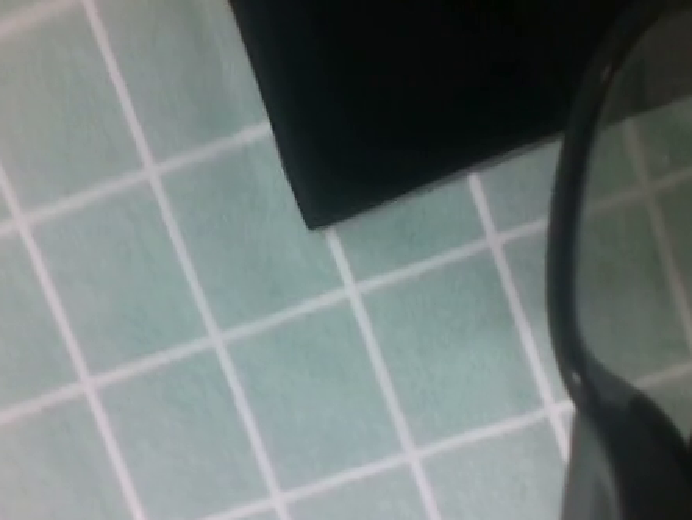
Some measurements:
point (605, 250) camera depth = 26 cm
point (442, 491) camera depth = 26 cm
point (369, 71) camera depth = 22 cm
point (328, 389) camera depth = 26 cm
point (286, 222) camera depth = 26 cm
